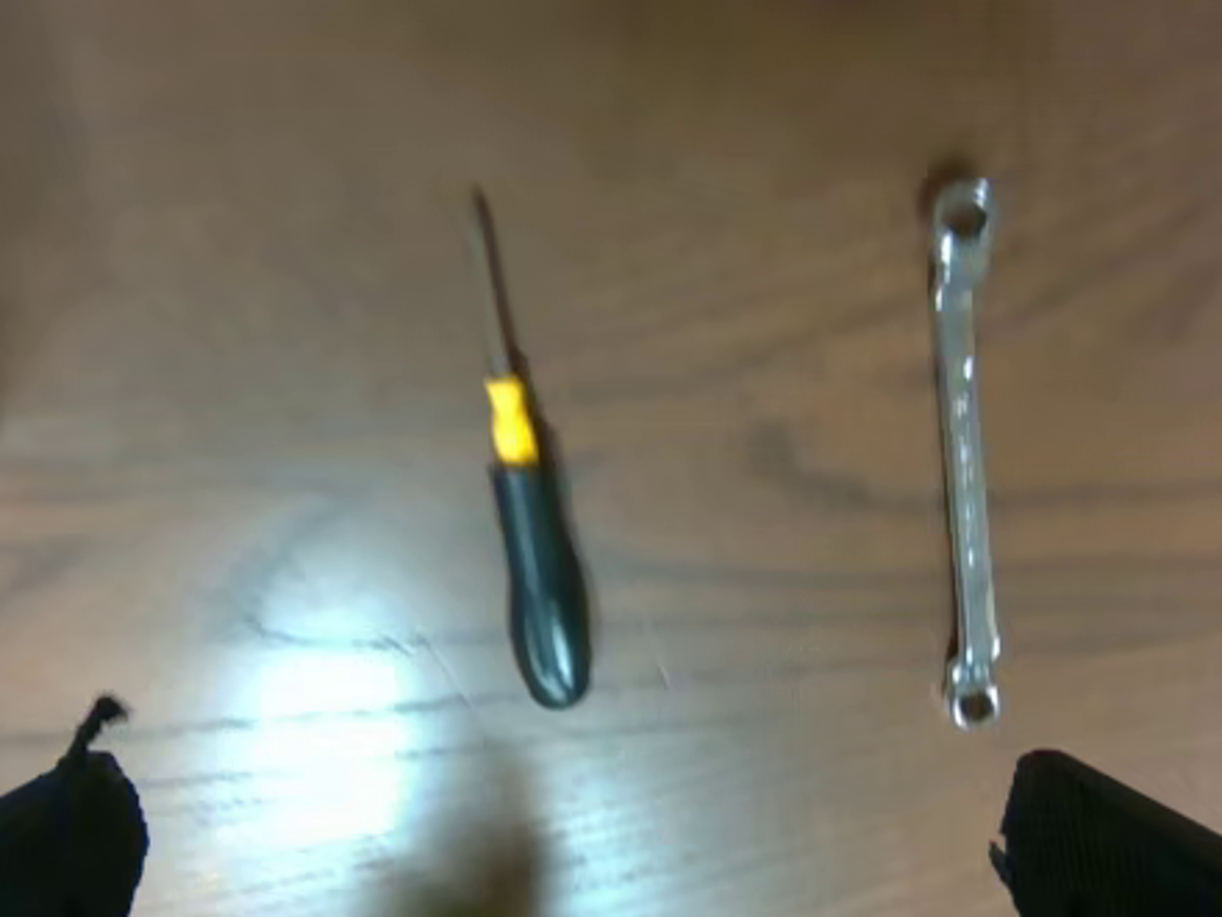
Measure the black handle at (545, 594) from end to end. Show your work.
Physical span ≈ 7.2 cm
Edges: (531, 467), (559, 707)
Span in pixels = √((559 - 531)² + (707 - 467)²) = 242 px
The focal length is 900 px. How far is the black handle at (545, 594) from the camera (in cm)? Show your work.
Distance from the camera = focal length · physical span / span in pixels = 900 · 7.2 / 242 = 26.8 cm
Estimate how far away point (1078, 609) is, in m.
0.285
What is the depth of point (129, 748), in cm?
28.9
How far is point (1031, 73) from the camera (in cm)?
25.1
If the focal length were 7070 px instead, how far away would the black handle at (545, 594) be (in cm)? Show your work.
Distance from the camera = focal length · physical span / span in pixels = 7070 · 7.2 / 242 = 210.3 cm
